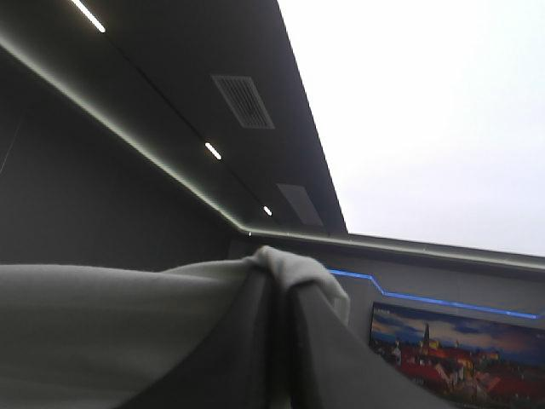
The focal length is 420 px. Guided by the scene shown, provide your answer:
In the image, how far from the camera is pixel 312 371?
6.9cm

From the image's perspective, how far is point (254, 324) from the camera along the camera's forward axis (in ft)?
0.284

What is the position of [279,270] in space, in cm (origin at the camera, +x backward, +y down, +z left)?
(-11.3, 2.3, -0.2)

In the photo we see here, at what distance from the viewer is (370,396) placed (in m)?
0.061

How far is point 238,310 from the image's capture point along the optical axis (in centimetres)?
9.1

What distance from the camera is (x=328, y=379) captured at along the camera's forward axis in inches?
2.62

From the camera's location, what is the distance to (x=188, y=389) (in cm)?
6.4

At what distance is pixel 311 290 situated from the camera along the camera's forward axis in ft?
0.331

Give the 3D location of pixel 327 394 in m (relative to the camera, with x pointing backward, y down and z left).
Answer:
(-0.062, 0.031, -0.008)

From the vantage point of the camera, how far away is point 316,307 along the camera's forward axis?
0.093 meters

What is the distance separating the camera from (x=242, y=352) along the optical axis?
0.076 metres

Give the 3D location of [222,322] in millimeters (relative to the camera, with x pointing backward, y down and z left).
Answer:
(-87, 29, 10)
